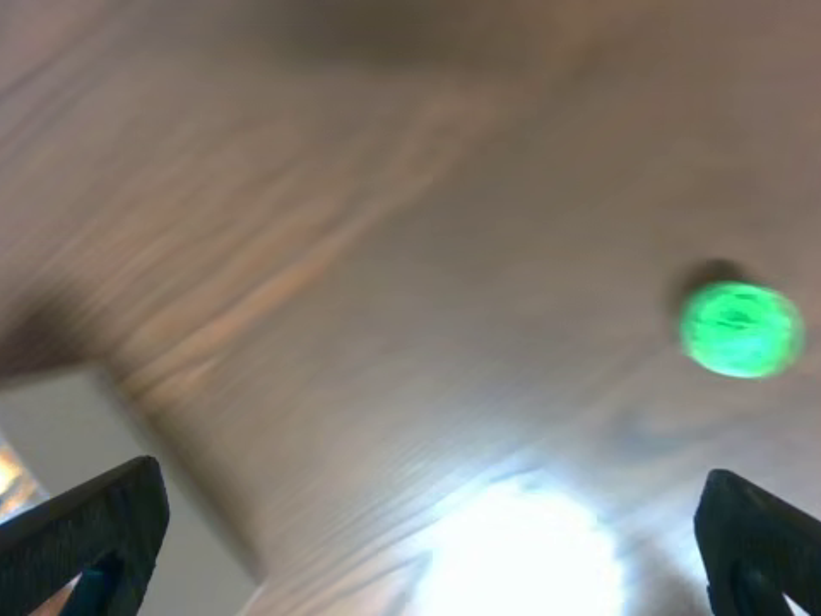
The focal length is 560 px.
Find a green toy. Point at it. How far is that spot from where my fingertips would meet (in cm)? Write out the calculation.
Where the fingertips would meet: at (426, 509), depth ≈ 9.5 cm
Green toy: at (743, 332), depth ≈ 30.1 cm
Forward = object depth − fingertip depth = 30.1 − 9.5 = 20.6 cm
Right of the fingertips ≈ 17.2 cm
Down from the fingertips ≈ -2.0 cm
Straight-line distance = √(forward² + right² + down²) = √(20.6² + 17.2² + (-2.0)²) = 26.9 cm
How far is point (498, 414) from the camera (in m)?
0.343
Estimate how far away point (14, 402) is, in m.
0.295
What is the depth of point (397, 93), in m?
0.340
